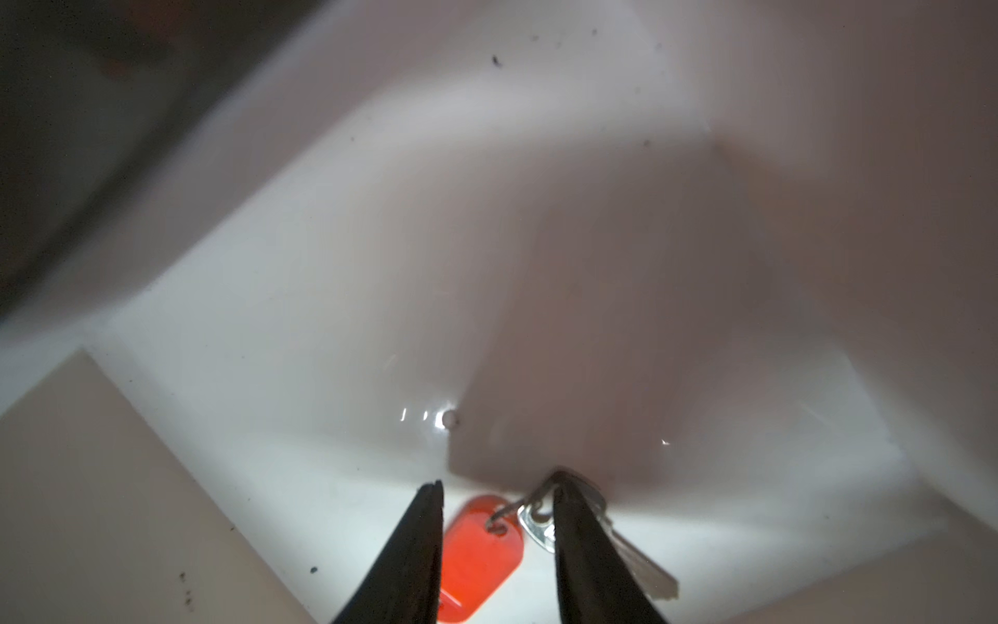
Give the up/down error between the gripper's forward axis and the red tag, measured in the wrist camera view. Give it in meters.

down: 0.028

Sideways, where's the red tag compared to the fingertips? Give it in meters.

left: 0.005

